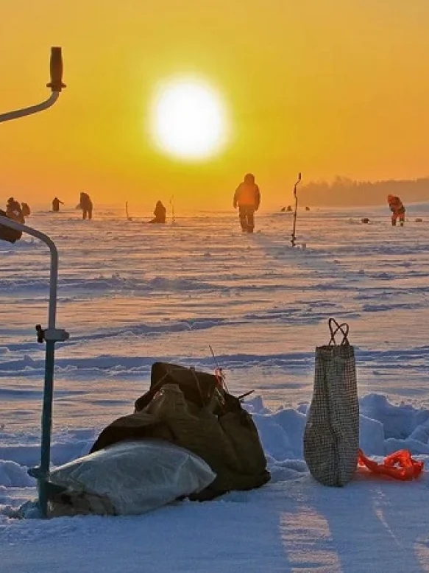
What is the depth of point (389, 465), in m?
5.129
